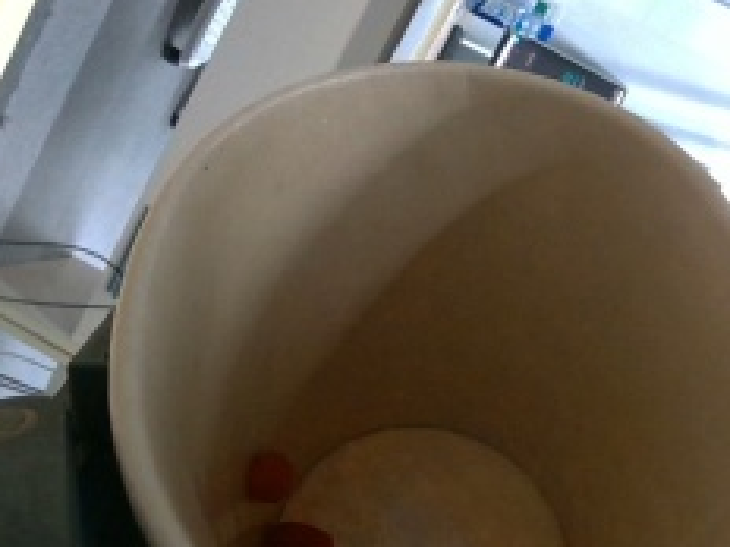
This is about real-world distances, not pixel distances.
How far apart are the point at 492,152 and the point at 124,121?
1.97 m

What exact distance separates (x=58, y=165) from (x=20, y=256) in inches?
10.52

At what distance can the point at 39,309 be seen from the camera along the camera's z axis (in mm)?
1532

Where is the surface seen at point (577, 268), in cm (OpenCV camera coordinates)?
(3.4, -0.1, 10.8)

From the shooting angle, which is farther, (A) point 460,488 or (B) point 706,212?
(A) point 460,488

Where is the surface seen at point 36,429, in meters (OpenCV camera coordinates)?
(-0.033, 0.015, 0.068)

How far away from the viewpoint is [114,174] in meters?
2.02

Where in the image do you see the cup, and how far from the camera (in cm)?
(470, 278), 12.6 cm

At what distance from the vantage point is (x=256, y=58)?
1447 millimetres

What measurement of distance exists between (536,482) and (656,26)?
1430 millimetres

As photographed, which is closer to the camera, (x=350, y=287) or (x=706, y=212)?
(x=706, y=212)

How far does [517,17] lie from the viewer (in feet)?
4.96

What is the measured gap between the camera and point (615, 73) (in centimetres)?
171.7

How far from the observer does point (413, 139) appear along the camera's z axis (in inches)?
3.97

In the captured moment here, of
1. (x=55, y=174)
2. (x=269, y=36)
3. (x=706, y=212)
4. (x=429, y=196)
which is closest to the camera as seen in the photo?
(x=706, y=212)

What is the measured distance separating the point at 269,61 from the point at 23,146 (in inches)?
23.65

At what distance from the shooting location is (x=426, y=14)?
1.39m

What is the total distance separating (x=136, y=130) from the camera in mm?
2011
